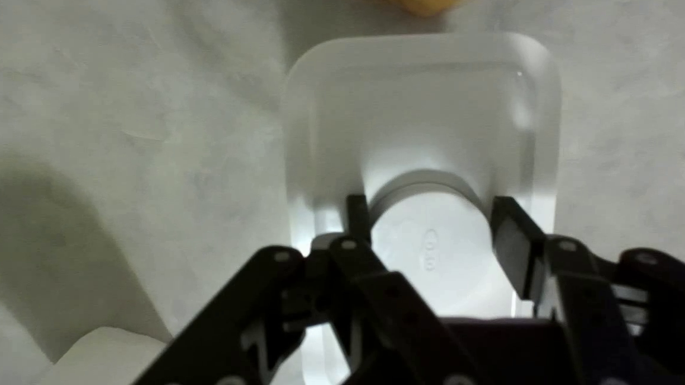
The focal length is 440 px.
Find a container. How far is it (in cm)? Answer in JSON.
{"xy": [421, 113], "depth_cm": 17.1}
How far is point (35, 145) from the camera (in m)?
0.34
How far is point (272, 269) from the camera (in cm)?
11.1
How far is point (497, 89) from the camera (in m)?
0.17
